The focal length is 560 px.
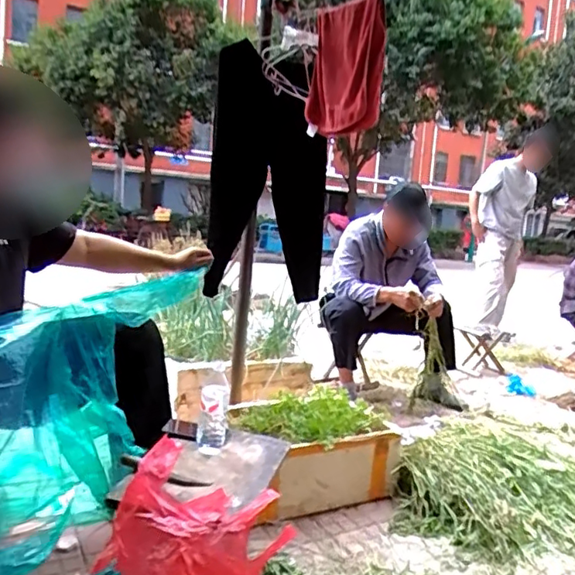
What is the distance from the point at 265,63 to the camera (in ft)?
5.136

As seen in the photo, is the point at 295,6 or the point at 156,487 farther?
the point at 295,6

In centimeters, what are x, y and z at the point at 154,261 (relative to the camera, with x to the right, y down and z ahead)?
(-42.7, -8.5, 181.4)

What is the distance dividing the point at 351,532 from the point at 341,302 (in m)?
1.206

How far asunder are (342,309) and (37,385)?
166.8cm

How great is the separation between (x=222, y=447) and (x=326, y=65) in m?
1.100

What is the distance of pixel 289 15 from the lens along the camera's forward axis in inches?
70.91

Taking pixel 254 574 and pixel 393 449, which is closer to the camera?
pixel 254 574

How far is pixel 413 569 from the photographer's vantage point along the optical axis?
4.489 ft

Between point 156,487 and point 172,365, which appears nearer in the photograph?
point 156,487

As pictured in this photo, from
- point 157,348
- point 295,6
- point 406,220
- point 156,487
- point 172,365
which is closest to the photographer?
point 156,487

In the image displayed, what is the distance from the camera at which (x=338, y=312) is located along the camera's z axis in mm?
2607

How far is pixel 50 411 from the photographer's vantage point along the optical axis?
1.191 meters

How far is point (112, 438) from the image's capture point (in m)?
1.307

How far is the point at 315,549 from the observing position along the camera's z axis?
1.486 metres

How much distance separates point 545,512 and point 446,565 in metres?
0.458

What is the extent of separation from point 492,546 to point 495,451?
495 mm

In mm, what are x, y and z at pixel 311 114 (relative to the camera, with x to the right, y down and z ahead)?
(72, -519, 1683)

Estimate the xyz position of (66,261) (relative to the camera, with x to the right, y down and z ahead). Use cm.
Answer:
(-65.7, -7.6, 168.7)

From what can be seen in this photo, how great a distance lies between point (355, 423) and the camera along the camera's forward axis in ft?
5.811

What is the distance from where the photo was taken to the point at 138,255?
1779 mm

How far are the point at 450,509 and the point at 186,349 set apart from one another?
47.90 inches

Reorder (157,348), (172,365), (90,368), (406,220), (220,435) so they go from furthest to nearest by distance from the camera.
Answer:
(406,220) > (172,365) > (157,348) > (220,435) > (90,368)
